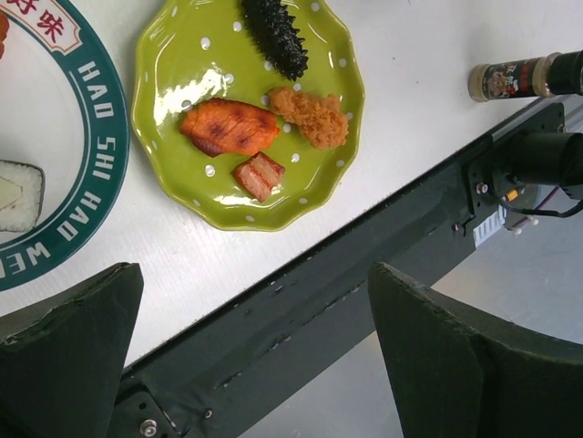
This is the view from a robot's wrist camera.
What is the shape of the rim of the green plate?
Round with scalloped edges
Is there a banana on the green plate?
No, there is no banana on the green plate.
In which lateral direction, left or right, does the green dotted plate near <176, 74> sit relative to the gripper?
left
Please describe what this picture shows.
The picture shows a white table viewed from above, holding a green dotted plate with several food items, part of a white plate with a dark green rim, and a small bottle, with two dark gripper fingers in the foreground.
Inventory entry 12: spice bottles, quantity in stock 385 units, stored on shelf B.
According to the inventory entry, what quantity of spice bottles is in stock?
The quantity in stock is 385 units.
What is the depth value of the round white plate near <97, 137>?
about 26.0 centimetres
If the jaws kept going straight ahead, would they pass within 5 centimetres of the round white plate near <97, 137>? True or false?
false
